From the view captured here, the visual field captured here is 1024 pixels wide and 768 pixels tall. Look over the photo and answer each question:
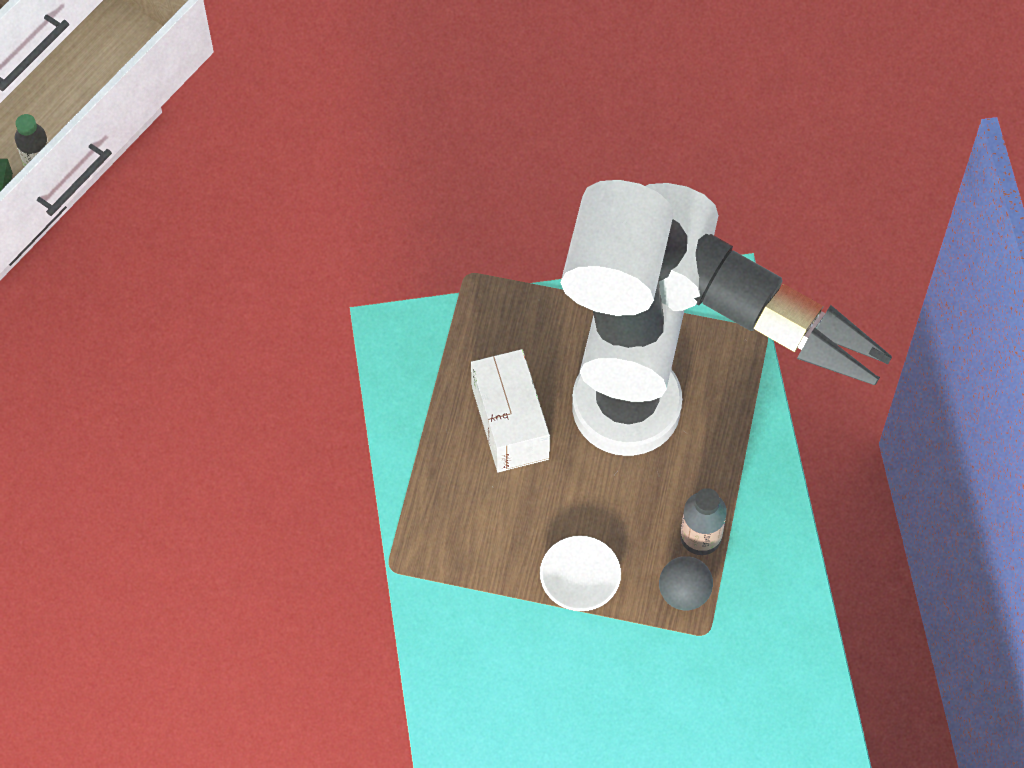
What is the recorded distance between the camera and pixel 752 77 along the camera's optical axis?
4.16 metres

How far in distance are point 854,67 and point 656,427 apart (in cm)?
136.2

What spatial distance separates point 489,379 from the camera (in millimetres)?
3015

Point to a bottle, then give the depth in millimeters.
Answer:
(703, 522), 2908 millimeters

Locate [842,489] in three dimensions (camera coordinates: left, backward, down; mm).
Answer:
(-529, -3802, 169)

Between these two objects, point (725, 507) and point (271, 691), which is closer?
point (725, 507)

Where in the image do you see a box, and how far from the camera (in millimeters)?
(510,410), 2995 millimeters

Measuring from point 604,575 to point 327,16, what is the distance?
160.3 centimetres

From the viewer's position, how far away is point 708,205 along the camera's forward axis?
2.86 metres

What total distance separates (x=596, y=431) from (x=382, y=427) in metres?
0.28

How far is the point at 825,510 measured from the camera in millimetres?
3786

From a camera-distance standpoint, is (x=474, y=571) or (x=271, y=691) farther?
(x=271, y=691)

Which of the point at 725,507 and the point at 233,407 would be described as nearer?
the point at 725,507

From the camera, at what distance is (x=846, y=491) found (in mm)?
3801

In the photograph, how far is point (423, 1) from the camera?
423.4 cm

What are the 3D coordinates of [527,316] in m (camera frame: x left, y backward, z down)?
(-0.020, -3.139, -0.089)

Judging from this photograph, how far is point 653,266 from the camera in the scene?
268.2cm

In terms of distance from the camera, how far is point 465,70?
416.8 cm

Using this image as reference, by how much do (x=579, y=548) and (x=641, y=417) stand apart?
0.19 meters
